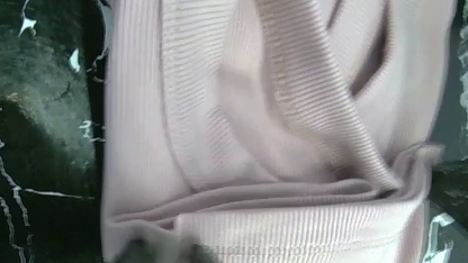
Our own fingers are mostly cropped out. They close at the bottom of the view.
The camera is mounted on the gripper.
Q1. Identify whether the pink cloth at (280, 71) is left or right of the gripper in the image.
A1. Right.

Q2. remaining fingertip advance to the pink cloth at (280, 71)?
A2. 2.3 in.

